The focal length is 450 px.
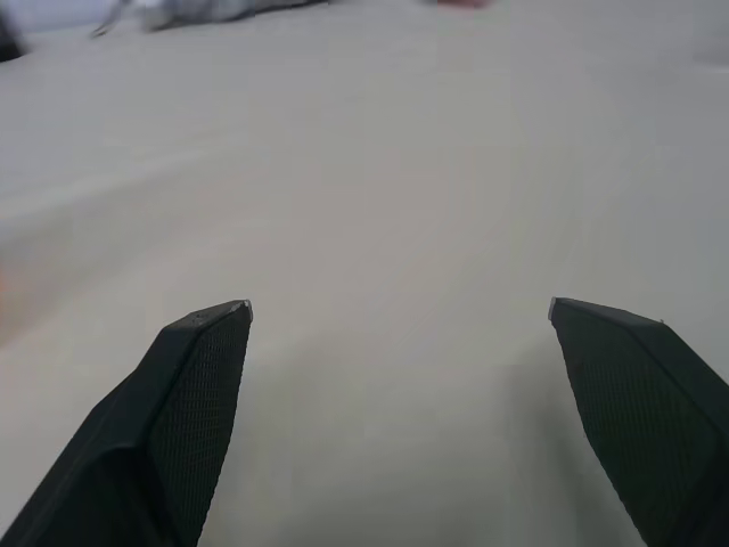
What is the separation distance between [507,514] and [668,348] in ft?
0.152

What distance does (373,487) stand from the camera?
0.098 m

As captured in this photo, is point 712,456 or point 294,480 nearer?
point 712,456

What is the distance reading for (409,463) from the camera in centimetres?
10.2

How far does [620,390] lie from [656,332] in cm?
1.1

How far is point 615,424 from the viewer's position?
0.076m

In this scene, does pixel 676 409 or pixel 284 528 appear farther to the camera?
pixel 284 528

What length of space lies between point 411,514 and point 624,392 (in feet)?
0.163

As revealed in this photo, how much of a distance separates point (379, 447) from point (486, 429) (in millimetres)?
25

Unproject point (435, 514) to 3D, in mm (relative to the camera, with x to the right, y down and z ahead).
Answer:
(15, 50, 94)

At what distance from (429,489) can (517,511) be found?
1.8cm

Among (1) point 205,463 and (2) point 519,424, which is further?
(2) point 519,424

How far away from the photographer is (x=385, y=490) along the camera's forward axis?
0.098 m

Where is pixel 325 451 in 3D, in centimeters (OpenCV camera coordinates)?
(-0.9, 4.0, 10.0)

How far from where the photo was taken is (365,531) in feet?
0.297

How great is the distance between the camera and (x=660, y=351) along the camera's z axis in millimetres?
69

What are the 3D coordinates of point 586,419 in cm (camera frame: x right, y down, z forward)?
(4.2, 2.8, 8.5)

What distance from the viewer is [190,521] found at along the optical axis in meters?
0.067

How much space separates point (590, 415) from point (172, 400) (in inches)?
2.87

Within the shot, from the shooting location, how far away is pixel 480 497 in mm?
94

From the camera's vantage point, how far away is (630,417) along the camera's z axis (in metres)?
0.072
